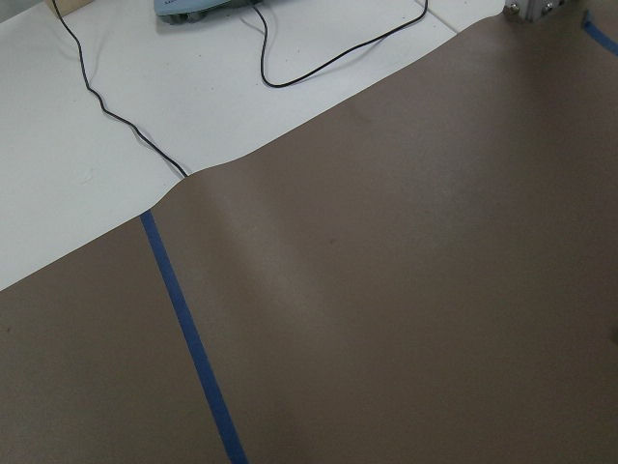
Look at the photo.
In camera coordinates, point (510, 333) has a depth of 0.273m.
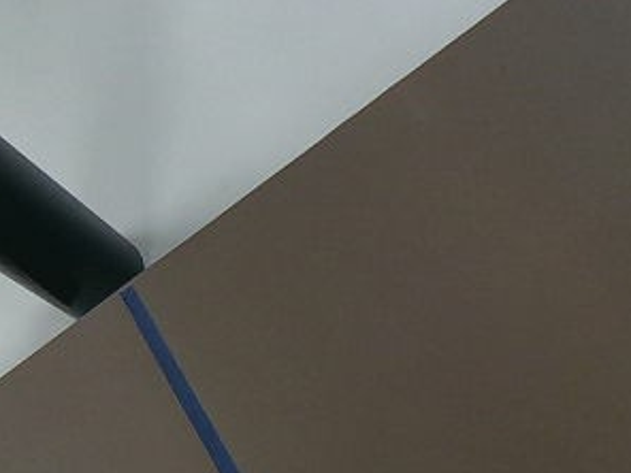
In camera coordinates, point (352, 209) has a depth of 0.606m.
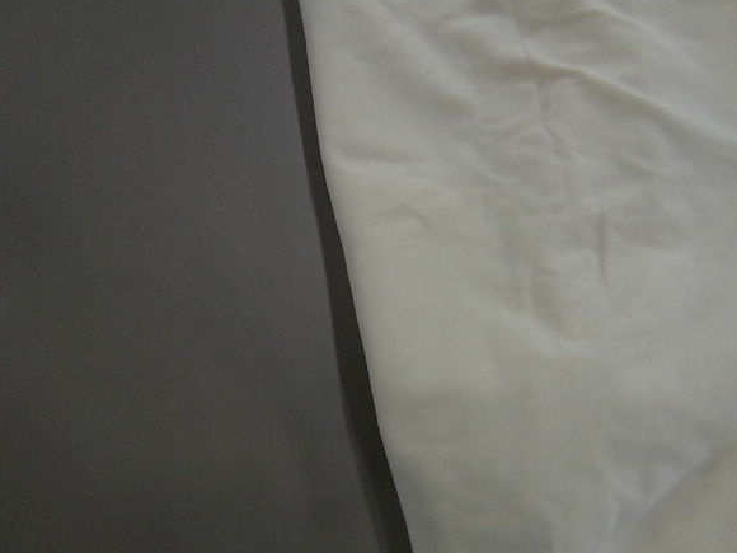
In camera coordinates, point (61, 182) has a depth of 0.192m.
